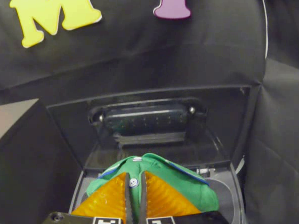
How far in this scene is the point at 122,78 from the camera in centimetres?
60.4

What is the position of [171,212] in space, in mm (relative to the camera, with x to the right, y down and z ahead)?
(15, 70, 80)

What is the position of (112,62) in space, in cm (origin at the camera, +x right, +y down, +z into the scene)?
(-13.2, -21.0, 55.9)

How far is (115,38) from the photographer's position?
0.502m

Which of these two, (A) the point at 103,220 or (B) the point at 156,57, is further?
(B) the point at 156,57

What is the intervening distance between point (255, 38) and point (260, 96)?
0.262 metres

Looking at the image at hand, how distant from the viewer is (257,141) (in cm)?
58.2

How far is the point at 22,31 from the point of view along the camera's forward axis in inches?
15.42

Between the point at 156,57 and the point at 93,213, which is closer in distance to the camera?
the point at 93,213

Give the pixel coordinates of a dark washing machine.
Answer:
(231, 198)

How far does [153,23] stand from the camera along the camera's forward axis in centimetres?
48.1

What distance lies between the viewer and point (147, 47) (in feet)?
1.758

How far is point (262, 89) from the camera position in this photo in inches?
20.49

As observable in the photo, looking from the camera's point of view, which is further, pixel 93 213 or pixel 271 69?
pixel 271 69

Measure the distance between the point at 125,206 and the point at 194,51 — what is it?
0.589m

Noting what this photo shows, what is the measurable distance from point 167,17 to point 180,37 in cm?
9.4

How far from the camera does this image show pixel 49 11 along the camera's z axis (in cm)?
37.0

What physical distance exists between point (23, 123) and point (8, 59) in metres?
0.509
